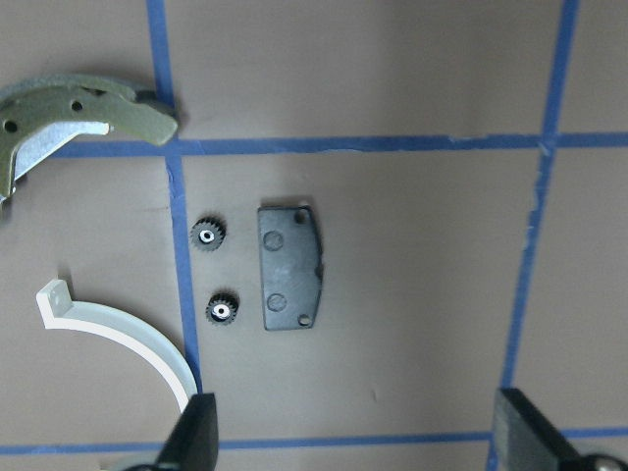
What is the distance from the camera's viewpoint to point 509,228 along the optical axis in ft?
1.017

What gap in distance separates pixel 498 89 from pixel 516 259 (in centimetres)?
11.6

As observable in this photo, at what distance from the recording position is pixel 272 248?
0.302m

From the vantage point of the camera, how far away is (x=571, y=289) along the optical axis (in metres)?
0.327

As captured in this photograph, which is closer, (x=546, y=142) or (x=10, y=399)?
(x=546, y=142)

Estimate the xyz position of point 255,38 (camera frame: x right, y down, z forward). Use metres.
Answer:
(-0.036, -0.116, 0.267)

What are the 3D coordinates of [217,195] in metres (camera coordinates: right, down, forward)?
(-0.065, -0.027, 0.298)

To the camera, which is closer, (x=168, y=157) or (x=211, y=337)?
(x=168, y=157)

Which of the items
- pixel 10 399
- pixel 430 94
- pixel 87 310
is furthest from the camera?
pixel 10 399

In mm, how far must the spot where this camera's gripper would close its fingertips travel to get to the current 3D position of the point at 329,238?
160

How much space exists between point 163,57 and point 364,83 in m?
0.121

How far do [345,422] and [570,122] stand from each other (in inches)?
10.61

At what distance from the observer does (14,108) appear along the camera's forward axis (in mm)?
260

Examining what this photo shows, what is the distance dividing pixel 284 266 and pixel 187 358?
10.7cm

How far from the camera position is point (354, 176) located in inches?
11.63

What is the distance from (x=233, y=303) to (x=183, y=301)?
0.119 feet

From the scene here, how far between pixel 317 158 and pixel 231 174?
0.057 m

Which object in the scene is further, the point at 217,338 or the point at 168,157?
the point at 217,338

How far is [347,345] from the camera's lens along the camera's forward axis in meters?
0.338

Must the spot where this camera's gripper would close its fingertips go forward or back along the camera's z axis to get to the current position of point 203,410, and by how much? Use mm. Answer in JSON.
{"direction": "back", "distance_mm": 28}

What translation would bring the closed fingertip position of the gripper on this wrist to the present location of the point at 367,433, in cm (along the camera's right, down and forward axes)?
(2.8, 10.0, 20.5)

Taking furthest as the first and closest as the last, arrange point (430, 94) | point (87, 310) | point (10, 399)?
1. point (10, 399)
2. point (87, 310)
3. point (430, 94)

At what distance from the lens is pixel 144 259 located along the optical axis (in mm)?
312

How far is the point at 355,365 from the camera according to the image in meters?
0.344

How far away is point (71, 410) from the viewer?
35.1 cm

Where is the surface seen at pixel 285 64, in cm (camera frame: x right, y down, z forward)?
(-1.9, -10.3, 27.2)

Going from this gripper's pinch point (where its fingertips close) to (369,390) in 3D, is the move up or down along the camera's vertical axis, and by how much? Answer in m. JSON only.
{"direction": "down", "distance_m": 0.060}
